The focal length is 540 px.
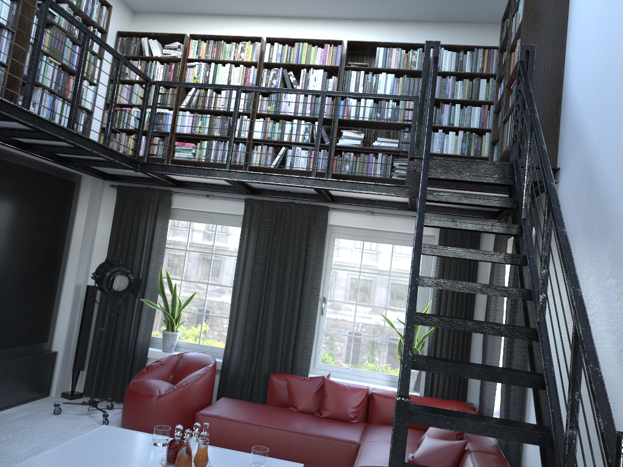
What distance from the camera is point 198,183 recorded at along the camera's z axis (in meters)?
6.07

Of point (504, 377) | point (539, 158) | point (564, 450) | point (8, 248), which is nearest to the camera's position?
point (564, 450)

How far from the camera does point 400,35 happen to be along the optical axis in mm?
5931

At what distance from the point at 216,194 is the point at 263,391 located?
220 cm

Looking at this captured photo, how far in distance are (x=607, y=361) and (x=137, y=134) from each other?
14.4 ft

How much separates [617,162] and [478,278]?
124 inches

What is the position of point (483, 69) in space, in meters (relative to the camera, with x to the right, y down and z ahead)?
(1.74, -1.44, 5.46)

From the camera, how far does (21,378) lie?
17.5 ft

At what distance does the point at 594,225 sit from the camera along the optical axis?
8.76 ft

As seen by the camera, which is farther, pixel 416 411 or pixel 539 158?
pixel 539 158

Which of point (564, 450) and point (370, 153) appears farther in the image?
point (370, 153)

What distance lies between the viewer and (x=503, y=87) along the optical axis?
4610 millimetres

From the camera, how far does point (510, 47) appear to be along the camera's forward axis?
416 centimetres

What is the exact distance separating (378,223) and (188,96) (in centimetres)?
252

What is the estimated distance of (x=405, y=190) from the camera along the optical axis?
477 centimetres

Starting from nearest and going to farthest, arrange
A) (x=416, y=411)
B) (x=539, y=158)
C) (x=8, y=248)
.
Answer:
(x=416, y=411) → (x=539, y=158) → (x=8, y=248)

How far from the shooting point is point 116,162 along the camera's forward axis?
4860mm

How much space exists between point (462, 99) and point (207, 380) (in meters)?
3.72

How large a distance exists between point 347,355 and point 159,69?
3797 millimetres

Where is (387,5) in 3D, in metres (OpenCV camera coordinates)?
(0.79, -2.17, 5.65)

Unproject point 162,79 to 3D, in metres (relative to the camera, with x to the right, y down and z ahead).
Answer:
(-1.69, -1.50, 6.09)

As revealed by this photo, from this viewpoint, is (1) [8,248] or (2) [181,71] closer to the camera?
(1) [8,248]

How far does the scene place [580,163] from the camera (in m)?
3.01
